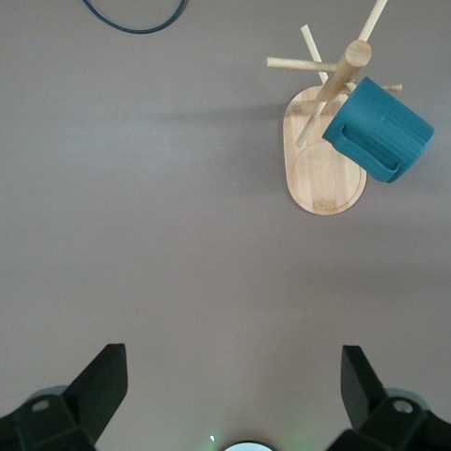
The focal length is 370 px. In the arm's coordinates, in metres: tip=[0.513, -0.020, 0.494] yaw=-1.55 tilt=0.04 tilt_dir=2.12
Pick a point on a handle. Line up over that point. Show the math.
Handle: pixel (381, 174)
Where the gripper would land: (261, 233)
Error right in the image ≈ 0.135 m
Error up in the image ≈ 0.093 m
Image right, in the arm's axes = (cos(yaw), sin(yaw)) = (cos(-1.55), sin(-1.55)) = (0.021, -1.000)
Image up, in the arm's axes = (-sin(yaw), cos(yaw)) = (1.000, 0.021)
Move = error right × image right + error up × image up = 0.135 × (0.021, -1.000) + 0.093 × (1.000, 0.021) = (0.096, -0.133) m
New position = tip + move = (0.513, -0.020) + (0.096, -0.133) = (0.609, -0.153) m
Distance to move = √(0.096² + (-0.133)²) = 0.164 m
Lined up before moving (within 0.02 m)? 0.164 ≥ 0.02, so no
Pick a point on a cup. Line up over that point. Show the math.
Cup: pixel (380, 133)
Where the gripper would land: (261, 233)
Error right in the image ≈ 0.134 m
Error up in the image ≈ 0.135 m
Image right, in the arm's axes = (cos(yaw), sin(yaw)) = (cos(-1.55), sin(-1.55)) = (0.021, -1.000)
Image up, in the arm's axes = (-sin(yaw), cos(yaw)) = (1.000, 0.021)
Move = error right × image right + error up × image up = 0.134 × (0.021, -1.000) + 0.135 × (1.000, 0.021) = (0.138, -0.131) m
New position = tip + move = (0.513, -0.020) + (0.138, -0.131) = (0.651, -0.151) m
Distance to move = √(0.138² + (-0.131)²) = 0.190 m
Lined up before moving (within 0.02 m)? 0.190 ≥ 0.02, so no
